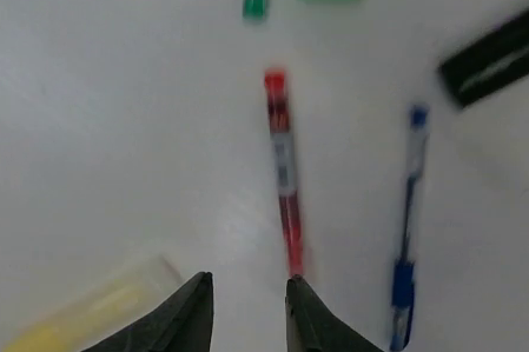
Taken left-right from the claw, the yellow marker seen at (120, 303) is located 7.7 cm left.
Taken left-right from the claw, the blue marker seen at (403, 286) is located 8.3 cm right.
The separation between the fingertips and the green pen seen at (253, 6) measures 12.1 cm.
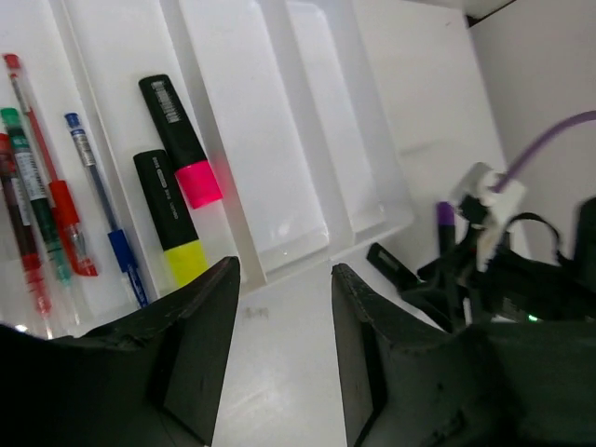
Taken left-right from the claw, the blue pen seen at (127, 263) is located 11.2 cm left.
